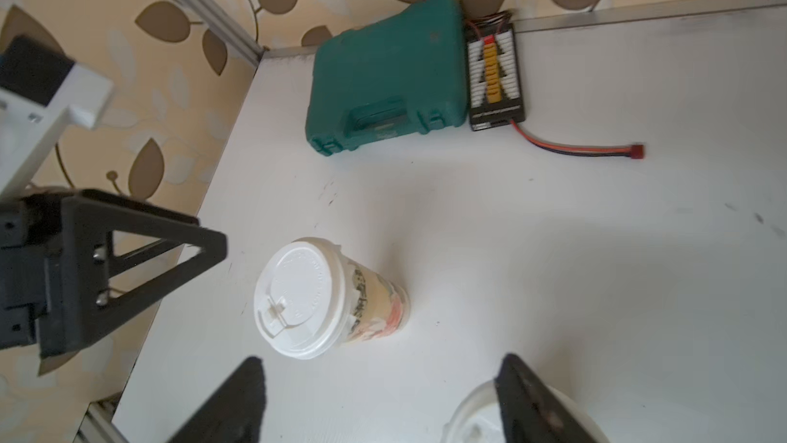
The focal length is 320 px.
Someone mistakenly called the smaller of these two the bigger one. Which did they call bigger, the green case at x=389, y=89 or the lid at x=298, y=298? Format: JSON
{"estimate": "the lid"}
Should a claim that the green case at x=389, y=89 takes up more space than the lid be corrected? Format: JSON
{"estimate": "no"}
